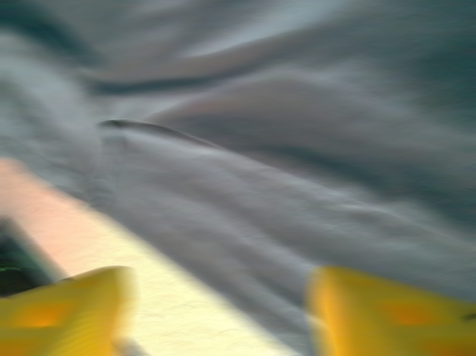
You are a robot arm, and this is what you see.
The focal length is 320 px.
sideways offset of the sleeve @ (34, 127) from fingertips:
Left 7 inches
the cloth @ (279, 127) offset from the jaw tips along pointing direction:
4 inches
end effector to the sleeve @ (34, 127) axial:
9 inches
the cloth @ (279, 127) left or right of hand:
Right
